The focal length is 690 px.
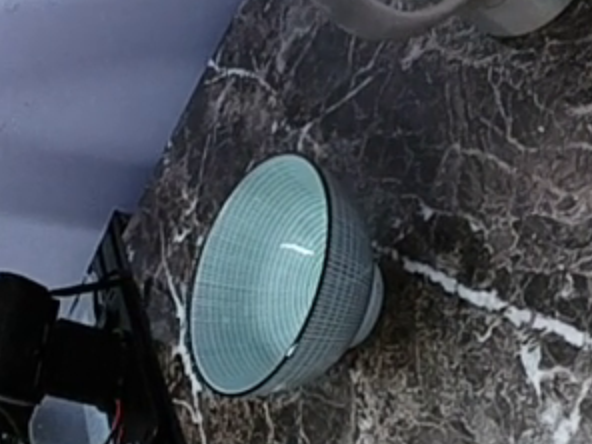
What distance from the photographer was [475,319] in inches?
10.37

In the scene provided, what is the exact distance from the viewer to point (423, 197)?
12.31 inches

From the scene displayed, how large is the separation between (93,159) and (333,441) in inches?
17.64

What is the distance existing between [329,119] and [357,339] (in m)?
0.15

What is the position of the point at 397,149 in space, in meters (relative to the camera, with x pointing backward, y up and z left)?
(-0.340, 0.037, -0.051)

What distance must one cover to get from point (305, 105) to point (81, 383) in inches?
10.48

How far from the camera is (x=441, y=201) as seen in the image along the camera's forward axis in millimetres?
302

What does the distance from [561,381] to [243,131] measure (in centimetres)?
33.2

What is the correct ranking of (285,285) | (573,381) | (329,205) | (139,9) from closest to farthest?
(573,381), (329,205), (285,285), (139,9)

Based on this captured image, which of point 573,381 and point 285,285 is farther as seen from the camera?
point 285,285

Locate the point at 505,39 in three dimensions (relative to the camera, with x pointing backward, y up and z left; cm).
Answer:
(-29.8, 8.5, -9.6)

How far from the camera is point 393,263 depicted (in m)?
0.32

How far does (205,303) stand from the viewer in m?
0.34

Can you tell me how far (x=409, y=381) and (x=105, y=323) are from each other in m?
0.36

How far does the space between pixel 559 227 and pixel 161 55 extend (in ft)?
1.60

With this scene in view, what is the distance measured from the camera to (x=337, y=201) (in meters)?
0.27

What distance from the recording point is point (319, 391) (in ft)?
1.09

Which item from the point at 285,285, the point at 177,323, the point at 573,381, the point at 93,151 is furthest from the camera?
the point at 93,151

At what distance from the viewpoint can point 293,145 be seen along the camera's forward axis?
43.2 centimetres

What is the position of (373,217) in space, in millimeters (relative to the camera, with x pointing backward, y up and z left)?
(-339, 2, -38)

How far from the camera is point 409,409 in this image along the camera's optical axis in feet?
0.91

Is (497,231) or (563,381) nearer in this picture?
(563,381)

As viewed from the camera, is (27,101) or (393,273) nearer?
(393,273)
